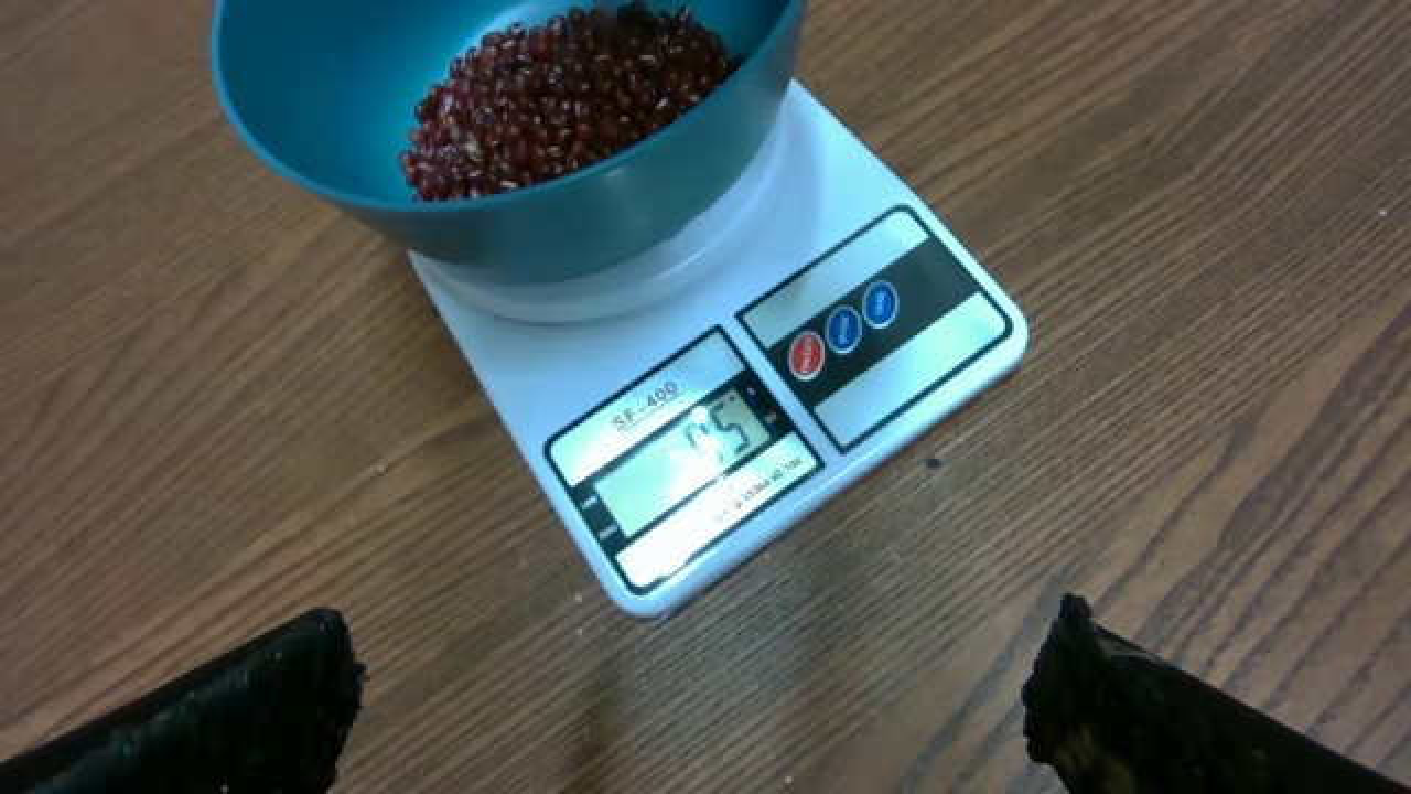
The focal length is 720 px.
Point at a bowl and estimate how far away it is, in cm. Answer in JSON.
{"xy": [325, 65], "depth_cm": 22.5}
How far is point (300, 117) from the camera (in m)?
0.209
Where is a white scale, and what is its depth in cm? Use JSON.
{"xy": [713, 376], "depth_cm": 22.3}
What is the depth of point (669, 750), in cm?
20.4
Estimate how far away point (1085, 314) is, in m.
0.235
